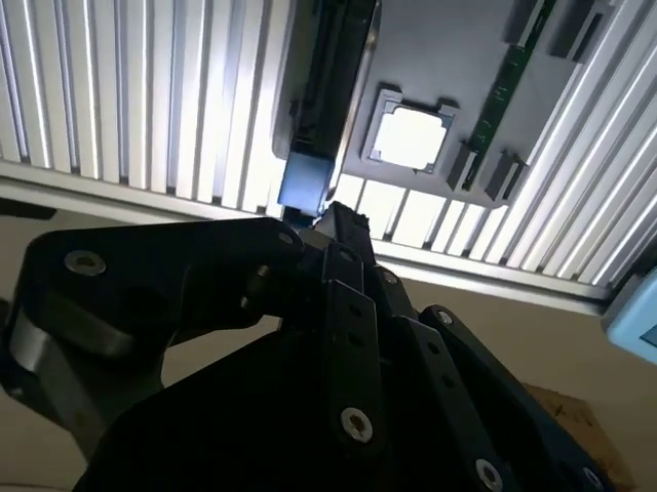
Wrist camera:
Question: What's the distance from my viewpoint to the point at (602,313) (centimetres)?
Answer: 42.8 centimetres

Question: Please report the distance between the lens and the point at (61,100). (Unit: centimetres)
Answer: 31.2 centimetres

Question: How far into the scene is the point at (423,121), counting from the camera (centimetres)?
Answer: 30.1 centimetres

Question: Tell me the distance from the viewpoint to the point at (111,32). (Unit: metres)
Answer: 0.287 metres

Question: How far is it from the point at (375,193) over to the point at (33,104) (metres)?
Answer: 0.282 metres

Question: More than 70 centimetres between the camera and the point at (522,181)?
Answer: no

